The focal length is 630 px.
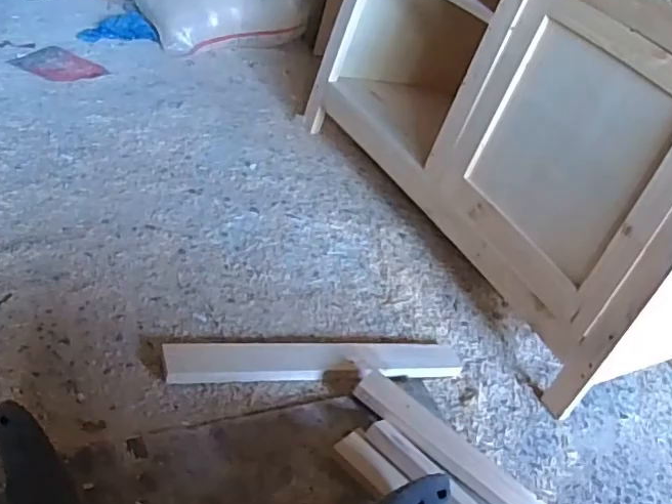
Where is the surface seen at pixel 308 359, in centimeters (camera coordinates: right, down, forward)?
(-4.8, 18.1, 105.6)

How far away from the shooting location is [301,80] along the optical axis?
2.257m

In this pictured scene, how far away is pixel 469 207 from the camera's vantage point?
1.346 metres

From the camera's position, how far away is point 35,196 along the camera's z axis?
1.199 m

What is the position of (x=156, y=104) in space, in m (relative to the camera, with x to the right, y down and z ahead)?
(-0.515, -0.437, 1.732)

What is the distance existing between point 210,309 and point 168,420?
254 millimetres

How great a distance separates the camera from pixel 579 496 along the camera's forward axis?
1.036 m

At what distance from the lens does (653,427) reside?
127.1cm

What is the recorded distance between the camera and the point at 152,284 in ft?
3.568

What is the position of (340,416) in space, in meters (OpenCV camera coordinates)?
(0.006, 0.263, 0.984)

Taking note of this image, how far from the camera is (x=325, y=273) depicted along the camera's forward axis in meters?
1.285

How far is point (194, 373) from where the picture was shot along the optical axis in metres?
0.952

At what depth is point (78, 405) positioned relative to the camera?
846 mm
